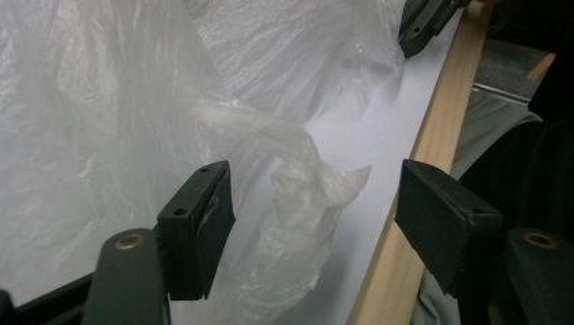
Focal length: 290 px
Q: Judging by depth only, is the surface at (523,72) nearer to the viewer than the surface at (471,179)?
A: no
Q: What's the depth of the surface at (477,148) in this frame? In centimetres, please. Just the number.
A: 29.5
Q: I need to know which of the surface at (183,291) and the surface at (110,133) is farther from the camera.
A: surface at (110,133)
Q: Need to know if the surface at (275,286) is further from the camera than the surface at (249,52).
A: no
